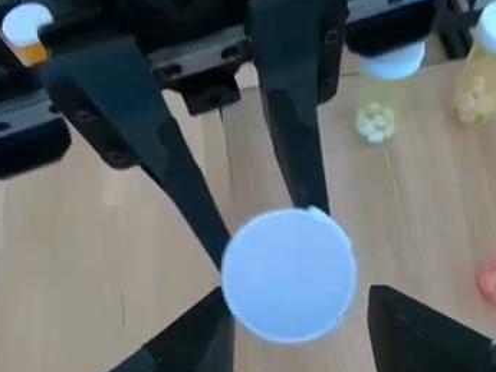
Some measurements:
Leaving out the nearer of the yellow bottle @ (390, 68) and the white cap @ (288, 269) to the camera, is the white cap @ (288, 269) the one left?

no

Cropping away the half of the image with the yellow bottle @ (390, 68), which half would be kept, right or left?

left

If the camera pans right, will the yellow bottle @ (390, 68) drift toward the middle of the frame?

yes

Is the sign of range_to(the white cap @ (288, 269)) minus range_to(the yellow bottle @ (390, 68)) positive or negative?

negative

Measuring distance in pixels from the image's bottom edge, which of the white cap @ (288, 269) or the yellow bottle @ (390, 68) is farther?

the yellow bottle

